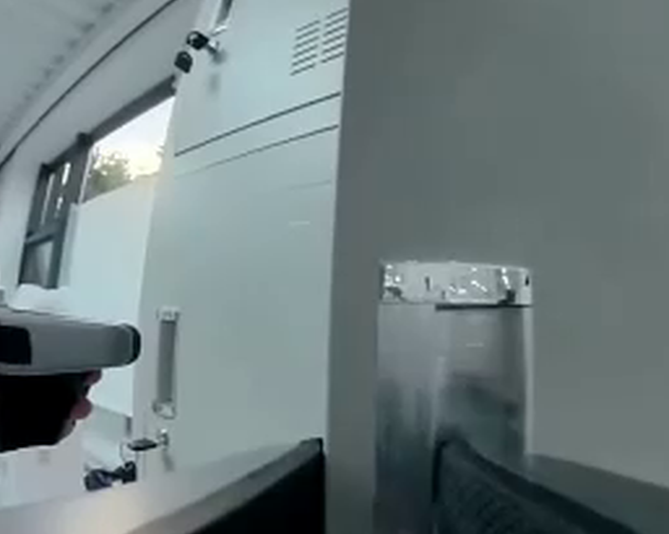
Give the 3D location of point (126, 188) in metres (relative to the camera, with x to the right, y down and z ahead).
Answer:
(-1.260, -0.457, 2.240)

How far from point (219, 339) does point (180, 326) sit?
63 mm

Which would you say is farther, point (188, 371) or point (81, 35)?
point (81, 35)

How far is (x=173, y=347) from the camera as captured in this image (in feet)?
1.269

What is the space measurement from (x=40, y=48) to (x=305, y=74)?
3.036 meters

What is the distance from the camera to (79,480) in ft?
4.500

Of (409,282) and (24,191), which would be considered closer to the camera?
(409,282)

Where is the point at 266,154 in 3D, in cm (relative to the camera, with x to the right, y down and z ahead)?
(-6.3, -10.2, 35.4)

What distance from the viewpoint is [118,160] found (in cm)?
246.1

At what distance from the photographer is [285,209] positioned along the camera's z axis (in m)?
0.328

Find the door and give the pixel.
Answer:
(584, 173)

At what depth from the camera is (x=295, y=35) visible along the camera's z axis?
0.367 m

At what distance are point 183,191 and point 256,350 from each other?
0.210 meters

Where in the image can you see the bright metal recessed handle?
(449, 410)

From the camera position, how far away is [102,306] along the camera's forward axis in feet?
7.133

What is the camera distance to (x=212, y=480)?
0.080 m

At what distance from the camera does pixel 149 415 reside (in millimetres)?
396

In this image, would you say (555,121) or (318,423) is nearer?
(555,121)

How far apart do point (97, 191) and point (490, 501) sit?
10.158 ft
